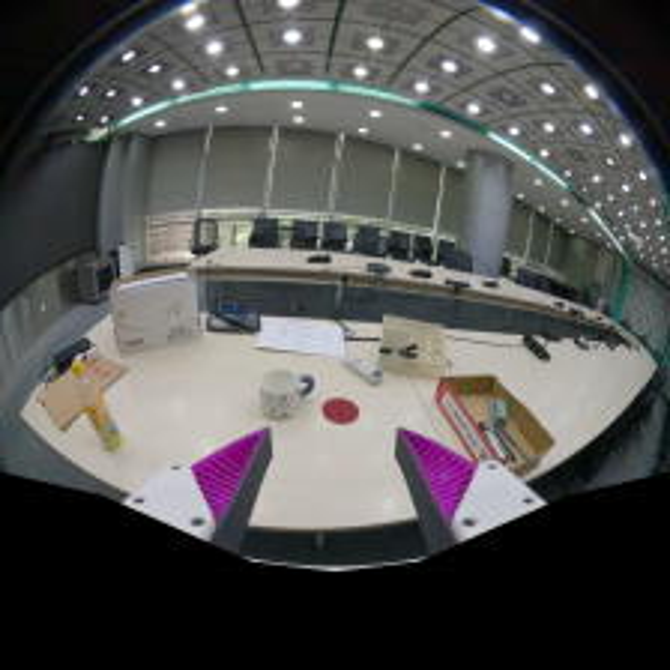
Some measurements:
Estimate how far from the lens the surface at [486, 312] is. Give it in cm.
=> Approximately 253.7 cm.
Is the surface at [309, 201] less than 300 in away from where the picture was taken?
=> Yep.
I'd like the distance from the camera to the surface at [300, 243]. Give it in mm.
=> Approximately 4725 mm.
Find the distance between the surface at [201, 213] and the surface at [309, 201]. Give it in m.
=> Approximately 2.246 m.
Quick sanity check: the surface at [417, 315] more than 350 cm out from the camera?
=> Nope.
